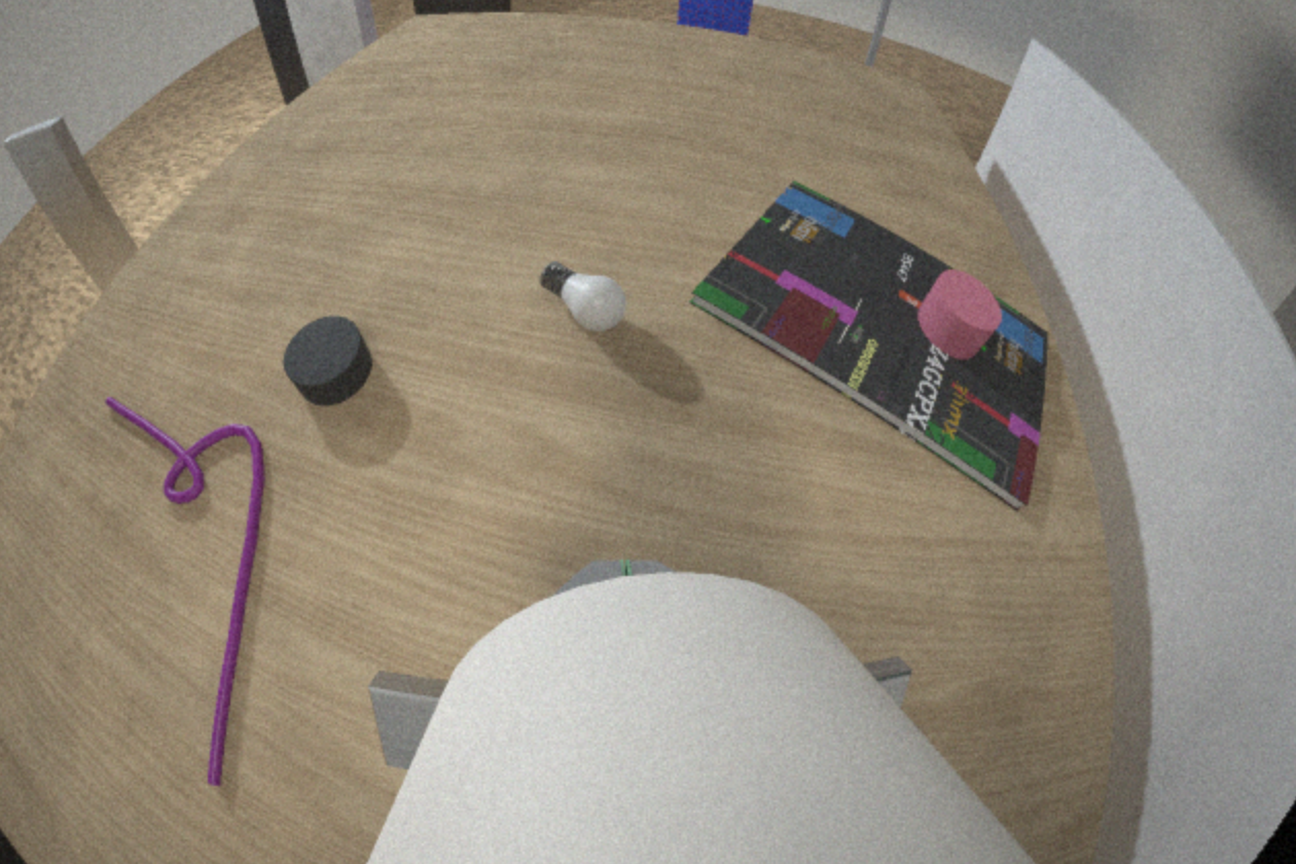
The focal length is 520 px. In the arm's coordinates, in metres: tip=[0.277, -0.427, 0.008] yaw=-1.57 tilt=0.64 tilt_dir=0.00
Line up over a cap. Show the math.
Cap: pixel (959, 313)
Where the gripper would land if lowered straight down: (612, 605)
Error right in the image ≈ 0.203 m
Error up in the image ≈ 0.135 m
Image right, in the arm's axes = (cos(yaw), sin(yaw)) = (cos(-1.57), sin(-1.57)) = (0.001, -1.000)
Image up, in the arm's axes = (-sin(yaw), cos(yaw)) = (1.000, 0.001)
Move = error right × image right + error up × image up = 0.203 × (0.001, -1.000) + 0.135 × (1.000, 0.001) = (0.135, -0.203) m
Target = tip + move = (0.277, -0.427) + (0.135, -0.203) = (0.412, -0.630) m
Distance to move = √(0.135² + (-0.203)²) = 0.244 m
Lined up before moving (within 0.02 m)? 0.244 ≥ 0.02, so no
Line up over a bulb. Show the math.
Bulb: pixel (587, 297)
Where the gripper would land if lowered straight down: (612, 605)
Error right in the image ≈ -0.013 m
Error up in the image ≈ 0.147 m
Image right, in the arm's axes = (cos(yaw), sin(yaw)) = (cos(-1.57), sin(-1.57)) = (0.001, -1.000)
Image up, in the arm's axes = (-sin(yaw), cos(yaw)) = (1.000, 0.001)
Move = error right × image right + error up × image up = -0.013 × (0.001, -1.000) + 0.147 × (1.000, 0.001) = (0.147, 0.013) m
Target = tip + move = (0.277, -0.427) + (0.147, 0.013) = (0.424, -0.414) m
Distance to move = √(0.147² + 0.013²) = 0.148 m
Lined up before moving (within 0.02 m)? 0.148 ≥ 0.02, so no
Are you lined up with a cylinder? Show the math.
Cylinder: pixel (328, 361)
Where the gripper would land if lowered straight down: (612, 605)
Error right in the image ≈ -0.147 m
Error up in the image ≈ 0.109 m
Image right, in the arm's axes = (cos(yaw), sin(yaw)) = (cos(-1.57), sin(-1.57)) = (0.001, -1.000)
Image up, in the arm's axes = (-sin(yaw), cos(yaw)) = (1.000, 0.001)
Move = error right × image right + error up × image up = -0.147 × (0.001, -1.000) + 0.109 × (1.000, 0.001) = (0.109, 0.147) m
Target = tip + move = (0.277, -0.427) + (0.109, 0.147) = (0.386, -0.280) m
Distance to move = √(0.109² + 0.147²) = 0.183 m
Lined up (within 0.02 m)? 0.183 ≥ 0.02, so no
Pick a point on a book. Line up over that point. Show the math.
Book: pixel (875, 338)
Where the gripper would land if lowered straight down: (612, 605)
Error right in the image ≈ 0.156 m
Error up in the image ≈ 0.138 m
Image right, in the arm's axes = (cos(yaw), sin(yaw)) = (cos(-1.57), sin(-1.57)) = (0.001, -1.000)
Image up, in the arm's axes = (-sin(yaw), cos(yaw)) = (1.000, 0.001)
Move = error right × image right + error up × image up = 0.156 × (0.001, -1.000) + 0.138 × (1.000, 0.001) = (0.138, -0.156) m
Target = tip + move = (0.277, -0.427) + (0.138, -0.156) = (0.415, -0.583) m
Distance to move = √(0.138² + (-0.156)²) = 0.208 m
Lined up before moving (within 0.02 m)? 0.208 ≥ 0.02, so no
